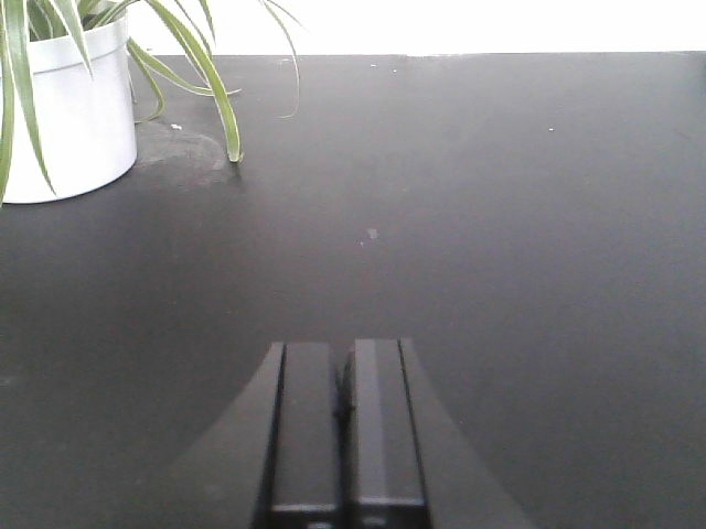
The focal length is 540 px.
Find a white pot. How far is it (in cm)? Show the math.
Pixel: (84, 112)
Opposite edges: (60, 38), (72, 195)
Size in pixels = √((72 - 60)² + (195 - 38)²) = 157 px
Real size ≈ 12.7 cm
Distance from the camera = focal length · real size / size in pixels = 540 · 12.7 / 157 = 43.7 cm
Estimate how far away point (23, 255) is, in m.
0.391
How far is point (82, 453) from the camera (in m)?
0.257
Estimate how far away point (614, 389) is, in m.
0.282
